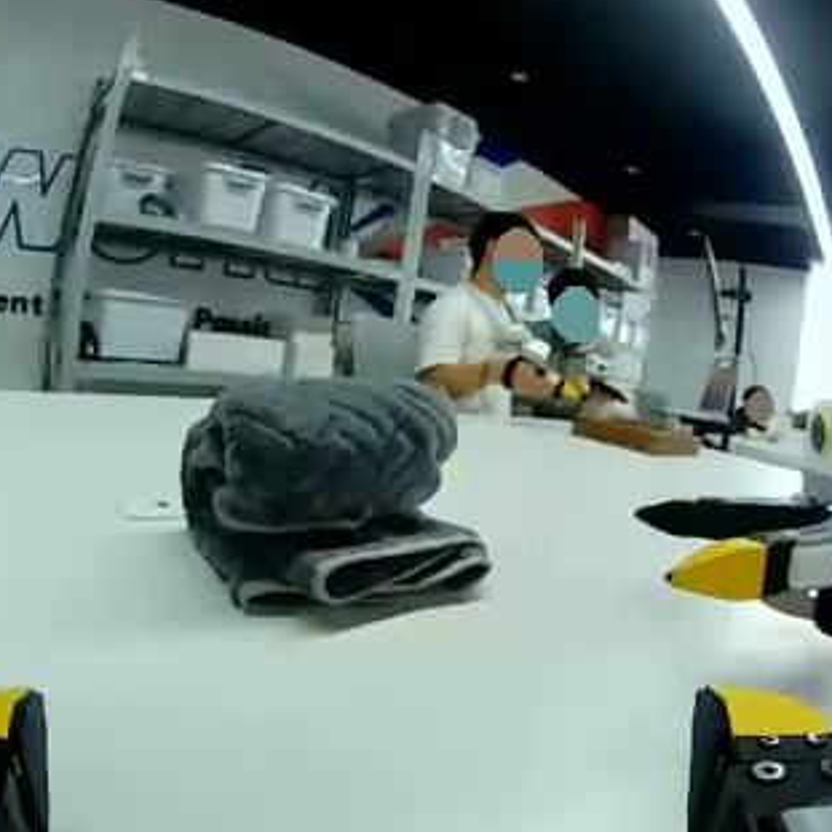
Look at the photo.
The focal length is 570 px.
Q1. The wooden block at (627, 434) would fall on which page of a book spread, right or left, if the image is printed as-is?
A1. Right

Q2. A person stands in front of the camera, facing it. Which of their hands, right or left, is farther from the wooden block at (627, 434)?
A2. Right

